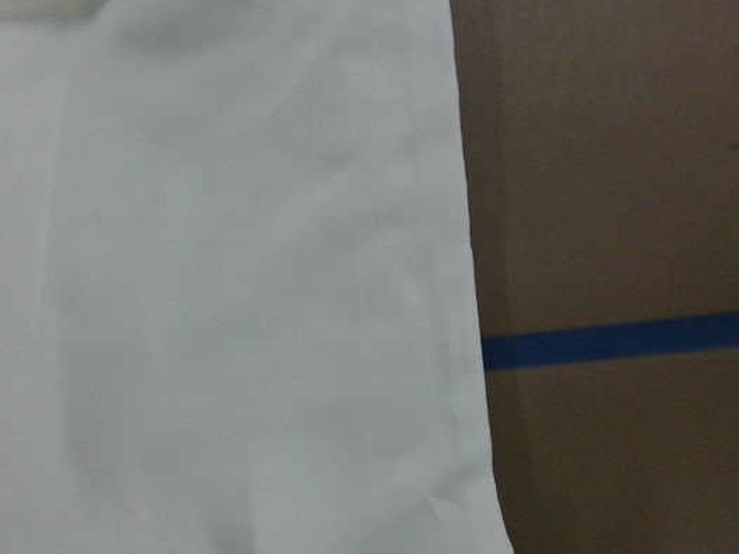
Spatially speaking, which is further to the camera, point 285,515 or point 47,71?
point 47,71

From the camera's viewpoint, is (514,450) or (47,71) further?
(47,71)

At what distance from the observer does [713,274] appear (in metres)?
0.178

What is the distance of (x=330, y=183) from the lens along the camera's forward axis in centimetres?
18.7

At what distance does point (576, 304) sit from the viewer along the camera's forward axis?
18.3 cm

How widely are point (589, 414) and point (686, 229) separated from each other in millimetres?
59

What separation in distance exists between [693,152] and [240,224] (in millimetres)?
131

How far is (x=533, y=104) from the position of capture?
186 millimetres

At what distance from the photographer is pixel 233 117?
19.5 cm

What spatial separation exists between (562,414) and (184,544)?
11.7 cm

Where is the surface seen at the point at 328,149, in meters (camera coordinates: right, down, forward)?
(-0.012, -0.037, 0.187)

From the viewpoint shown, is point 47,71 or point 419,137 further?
point 47,71

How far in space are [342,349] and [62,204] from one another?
0.100 m

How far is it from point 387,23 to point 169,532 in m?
0.161

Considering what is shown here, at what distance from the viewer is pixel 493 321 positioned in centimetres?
18.7

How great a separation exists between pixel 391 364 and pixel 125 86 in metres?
0.119

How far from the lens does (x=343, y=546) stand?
0.597 ft

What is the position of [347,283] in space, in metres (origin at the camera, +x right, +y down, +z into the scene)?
(-0.006, 0.002, 0.185)

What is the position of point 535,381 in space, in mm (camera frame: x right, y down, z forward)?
(48, 30, 185)

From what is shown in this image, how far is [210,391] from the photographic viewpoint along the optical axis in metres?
0.192

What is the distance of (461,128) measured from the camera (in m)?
0.189
